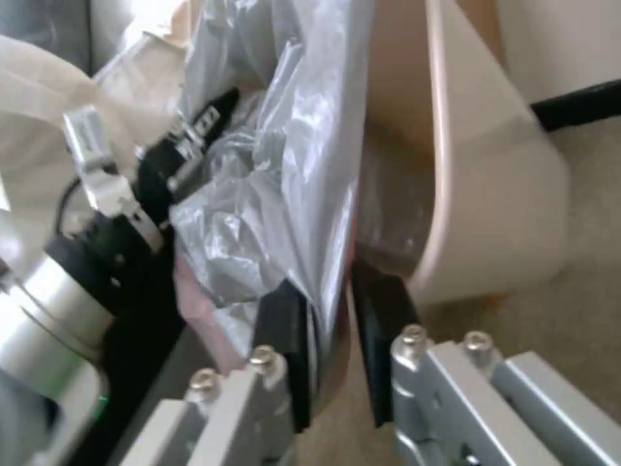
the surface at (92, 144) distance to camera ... 243 mm
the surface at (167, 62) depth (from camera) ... 570 mm
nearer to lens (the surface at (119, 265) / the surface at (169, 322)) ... the surface at (119, 265)
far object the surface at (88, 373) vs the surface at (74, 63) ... the surface at (74, 63)
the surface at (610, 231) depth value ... 433 mm
